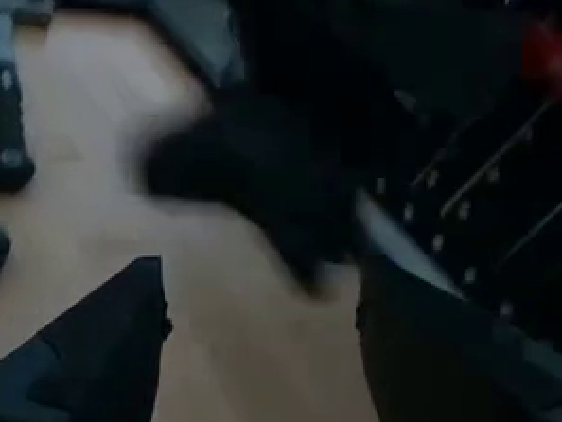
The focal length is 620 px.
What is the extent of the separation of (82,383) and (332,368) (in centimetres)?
35.3

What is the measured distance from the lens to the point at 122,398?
0.077 m

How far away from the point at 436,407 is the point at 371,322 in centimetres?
2.2

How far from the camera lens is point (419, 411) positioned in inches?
3.39

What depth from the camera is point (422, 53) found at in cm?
23.3

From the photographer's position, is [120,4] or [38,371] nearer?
[38,371]

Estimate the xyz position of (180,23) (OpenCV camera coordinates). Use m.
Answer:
(-0.114, -0.213, 0.683)

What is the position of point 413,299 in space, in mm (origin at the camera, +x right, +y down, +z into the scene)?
(18, 12, 90)

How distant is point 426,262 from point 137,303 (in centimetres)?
41.6

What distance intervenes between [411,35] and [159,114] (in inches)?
14.00

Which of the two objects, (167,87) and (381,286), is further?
(167,87)

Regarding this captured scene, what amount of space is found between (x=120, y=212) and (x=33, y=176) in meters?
0.065

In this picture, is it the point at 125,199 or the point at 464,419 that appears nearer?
the point at 464,419

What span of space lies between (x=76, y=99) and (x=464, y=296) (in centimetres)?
34.4

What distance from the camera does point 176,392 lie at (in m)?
0.336

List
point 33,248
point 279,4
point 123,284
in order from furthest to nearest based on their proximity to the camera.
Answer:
1. point 33,248
2. point 279,4
3. point 123,284

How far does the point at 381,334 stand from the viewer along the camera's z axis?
97 millimetres

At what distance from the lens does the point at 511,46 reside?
22.8 centimetres

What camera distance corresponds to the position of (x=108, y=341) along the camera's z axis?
0.072 metres

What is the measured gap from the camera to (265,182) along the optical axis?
0.644 feet

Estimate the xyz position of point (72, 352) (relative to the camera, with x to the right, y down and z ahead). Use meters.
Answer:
(-0.024, 0.016, 0.069)

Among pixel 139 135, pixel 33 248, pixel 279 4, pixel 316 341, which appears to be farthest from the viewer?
pixel 139 135

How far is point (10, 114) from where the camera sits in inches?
16.75
